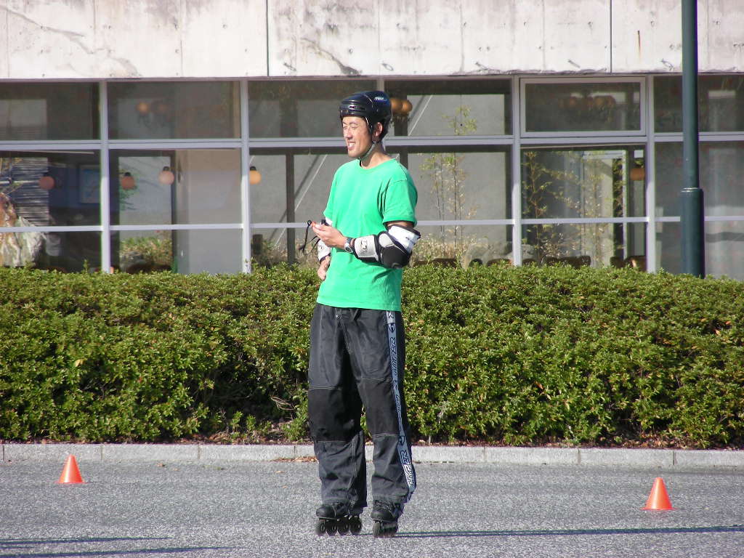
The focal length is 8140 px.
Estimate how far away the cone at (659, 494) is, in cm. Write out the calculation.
Edge pixels: (658, 477), (658, 511)
Actual size ~ 15.3 cm
Size in the image = 511 - 477 = 34 px
Depth = focal length * actual size / size in the image = 8140 * 15.3 / 34 = 3663.0 cm
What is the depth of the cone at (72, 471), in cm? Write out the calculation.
Edge pixels: (71, 454), (71, 484)
Actual size ~ 15.0 cm
Size in the image = 484 - 454 = 30 px
Depth = focal length * actual size / size in the image = 8140 * 15.0 / 30 = 4070.0 cm
